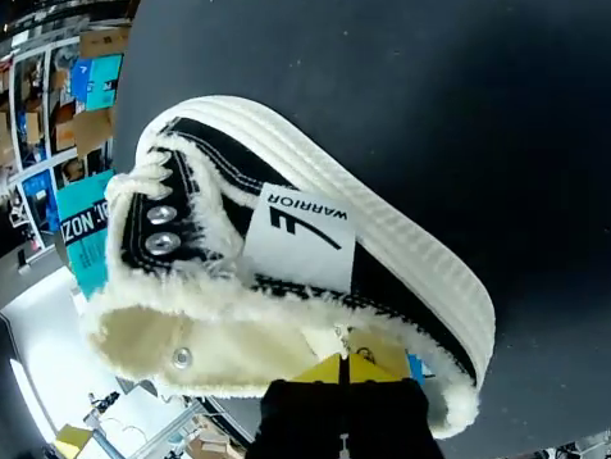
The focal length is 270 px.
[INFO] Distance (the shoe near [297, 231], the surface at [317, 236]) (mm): 6
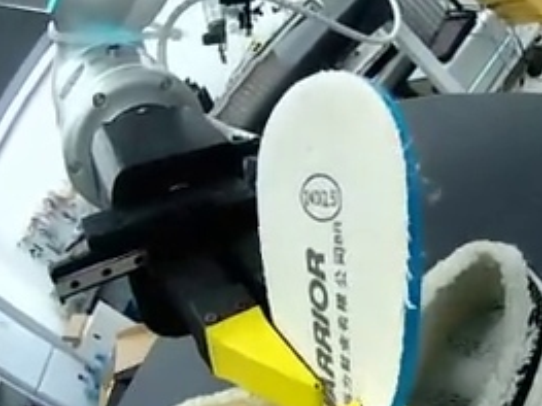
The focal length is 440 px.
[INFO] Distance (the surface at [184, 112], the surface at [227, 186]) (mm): 68
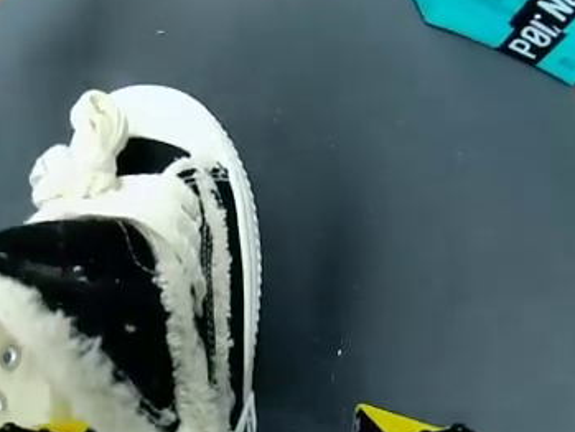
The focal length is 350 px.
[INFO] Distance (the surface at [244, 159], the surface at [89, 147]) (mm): 112
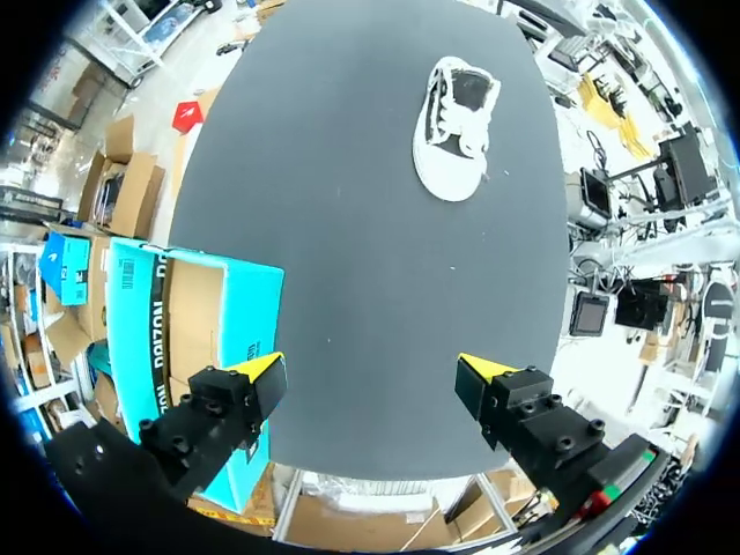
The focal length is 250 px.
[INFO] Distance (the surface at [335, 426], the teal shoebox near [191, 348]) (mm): 269
